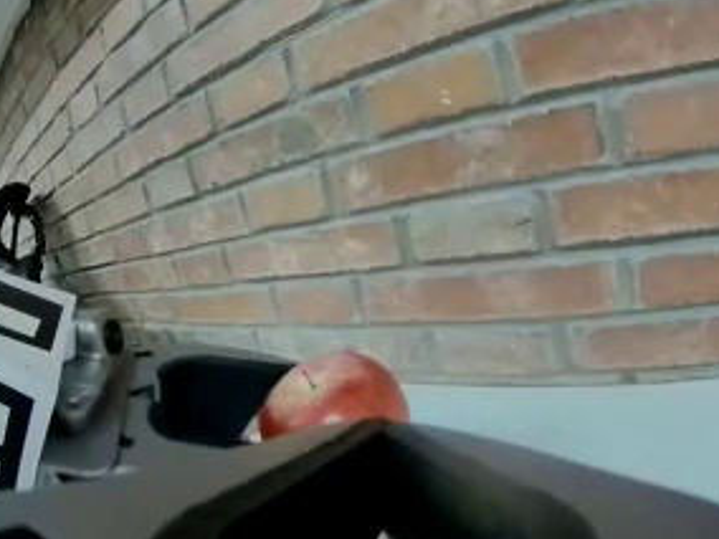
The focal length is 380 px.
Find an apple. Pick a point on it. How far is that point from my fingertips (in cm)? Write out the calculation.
Where the fingertips would meet: at (379, 419), depth ≈ 10.7 cm
Apple: at (345, 385), depth ≈ 18.1 cm
Forward = object depth − fingertip depth = 18.1 − 10.7 = 7.4 cm
Right of the fingertips ≈ -2.1 cm
Down from the fingertips ≈ 1.9 cm
Distance = √(forward² + right² + down²) = √(7.4² + (-2.1)² + 1.9²) = 7.9 cm
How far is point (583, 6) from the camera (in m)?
0.219
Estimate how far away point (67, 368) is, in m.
0.139
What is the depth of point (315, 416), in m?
0.169
